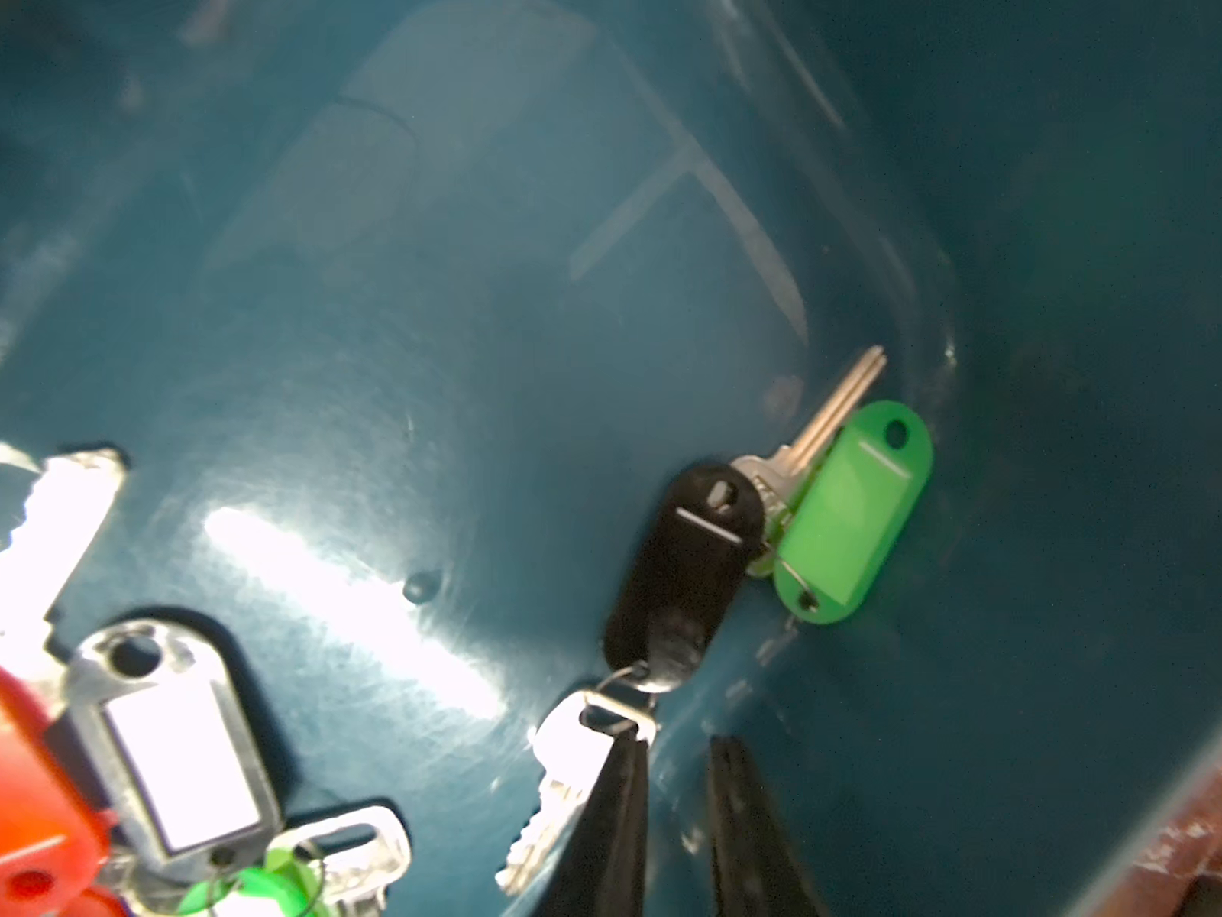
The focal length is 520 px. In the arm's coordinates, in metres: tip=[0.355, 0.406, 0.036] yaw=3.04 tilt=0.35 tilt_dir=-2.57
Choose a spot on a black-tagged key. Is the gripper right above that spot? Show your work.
Black-tagged key: at (705, 539)
Where the gripper would land: (656, 692)
Gap right in the picture ≈ 0.010 m
Gap up in the picture ≈ 0.033 m
Picture right, in the arm's axes = (cos(yaw), sin(yaw)) = (cos(3.04), sin(3.04)) = (-0.995, 0.101)
Picture up, in the arm's axes = (-sin(yaw), cos(yaw)) = (-0.101, -0.995)
Move = gap right · picture right + gap up · picture up = 0.010 · (-0.995, 0.101) + 0.033 · (-0.101, -0.995) = (-0.013, -0.032) m
New position = tip + move = (0.355, 0.406) + (-0.013, -0.032) = (0.342, 0.374) m
Distance to move = √((-0.013)² + (-0.032)²) = 0.035 m
Lined up (within 0.02 m)? 0.035 ≥ 0.02, so no
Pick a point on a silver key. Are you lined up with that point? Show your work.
Silver key: at (573, 750)
Where the gripper would land: (656, 692)
Gap right in the picture ≈ -0.018 m
Gap up in the picture ≈ -0.011 m
Picture right, in the arm's axes = (cos(yaw), sin(yaw)) = (cos(3.04), sin(3.04)) = (-0.995, 0.101)
Picture up, in the arm's axes = (-sin(yaw), cos(yaw)) = (-0.101, -0.995)
Move = gap right · picture right + gap up · picture up = -0.018 · (-0.995, 0.101) + (-0.011) · (-0.101, -0.995) = (0.019, 0.009) m
New position = tip + move = (0.355, 0.406) + (0.019, 0.009) = (0.374, 0.415) m
Distance to move = √(0.019² + 0.009²) = 0.021 m
Lined up (within 0.02 m)? 0.021 ≥ 0.02, so no
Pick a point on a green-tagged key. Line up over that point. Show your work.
Green-tagged key: at (873, 475)
Where the gripper would land: (656, 692)
Gap right in the picture ≈ 0.048 m
Gap up in the picture ≈ 0.043 m
Picture right, in the arm's axes = (cos(yaw), sin(yaw)) = (cos(3.04), sin(3.04)) = (-0.995, 0.101)
Picture up, in the arm's axes = (-sin(yaw), cos(yaw)) = (-0.101, -0.995)
Move = gap right · picture right + gap up · picture up = 0.048 · (-0.995, 0.101) + 0.043 · (-0.101, -0.995) = (-0.052, -0.038) m
New position = tip + move = (0.355, 0.406) + (-0.052, -0.038) = (0.303, 0.368) m
Distance to move = √((-0.052)² + (-0.038)²) = 0.064 m
Lined up before the move (within 0.02 m)? 0.064 ≥ 0.02, so no
